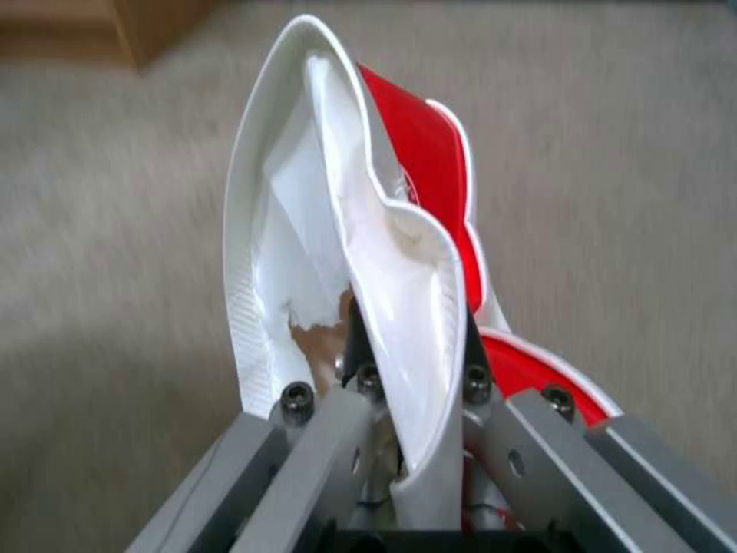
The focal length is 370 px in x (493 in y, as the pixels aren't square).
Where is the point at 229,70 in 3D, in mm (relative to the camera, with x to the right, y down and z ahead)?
(-101, -111, 269)

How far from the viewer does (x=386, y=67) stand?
10.35 inches

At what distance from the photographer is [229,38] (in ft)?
0.946

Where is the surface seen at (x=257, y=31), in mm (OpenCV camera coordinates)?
(-88, -144, 292)

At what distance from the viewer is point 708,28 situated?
0.918 ft

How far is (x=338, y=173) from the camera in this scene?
4.83 inches

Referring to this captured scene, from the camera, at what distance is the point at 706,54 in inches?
10.40

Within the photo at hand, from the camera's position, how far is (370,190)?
0.394 ft

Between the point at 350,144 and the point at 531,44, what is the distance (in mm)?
218

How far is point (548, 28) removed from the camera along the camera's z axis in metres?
0.285

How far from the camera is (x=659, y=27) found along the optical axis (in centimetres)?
28.3

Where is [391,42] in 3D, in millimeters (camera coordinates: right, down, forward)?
(16, -130, 277)

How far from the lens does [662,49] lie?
268mm
